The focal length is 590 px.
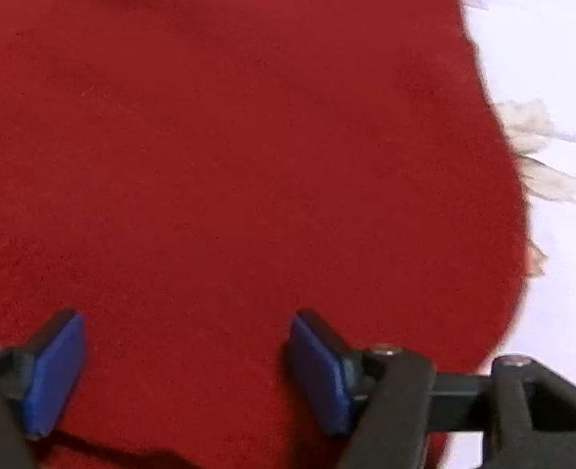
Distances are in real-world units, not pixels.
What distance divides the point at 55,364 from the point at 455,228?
0.472 feet

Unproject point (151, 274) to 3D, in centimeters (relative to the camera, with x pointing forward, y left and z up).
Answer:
(15.4, 3.6, -1.1)

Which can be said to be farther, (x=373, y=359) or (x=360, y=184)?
(x=360, y=184)

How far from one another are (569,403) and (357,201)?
0.128m

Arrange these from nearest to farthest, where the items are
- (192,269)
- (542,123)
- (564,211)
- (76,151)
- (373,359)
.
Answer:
(373,359) → (192,269) → (76,151) → (564,211) → (542,123)

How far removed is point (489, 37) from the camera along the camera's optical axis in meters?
0.315

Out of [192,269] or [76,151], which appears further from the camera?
[76,151]

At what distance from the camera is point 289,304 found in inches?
6.15

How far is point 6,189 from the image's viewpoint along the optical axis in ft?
0.584

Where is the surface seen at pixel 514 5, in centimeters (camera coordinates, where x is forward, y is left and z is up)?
(35.4, -15.5, 14.6)

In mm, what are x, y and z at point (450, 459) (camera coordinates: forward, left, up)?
(141, -43, -57)

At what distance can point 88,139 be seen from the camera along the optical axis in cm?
20.2

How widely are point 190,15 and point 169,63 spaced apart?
0.123 ft

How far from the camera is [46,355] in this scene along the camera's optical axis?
0.103 m

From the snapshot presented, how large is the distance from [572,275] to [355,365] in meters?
0.140

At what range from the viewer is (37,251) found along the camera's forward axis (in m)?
0.151

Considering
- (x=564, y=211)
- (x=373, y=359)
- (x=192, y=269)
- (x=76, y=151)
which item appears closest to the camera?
(x=373, y=359)

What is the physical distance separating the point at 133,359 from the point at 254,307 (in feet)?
0.113

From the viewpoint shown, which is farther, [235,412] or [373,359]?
[235,412]

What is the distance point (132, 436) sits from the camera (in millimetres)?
126

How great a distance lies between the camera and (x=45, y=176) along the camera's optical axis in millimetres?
186

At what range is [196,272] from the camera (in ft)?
0.516

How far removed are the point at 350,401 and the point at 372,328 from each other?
5.5 cm
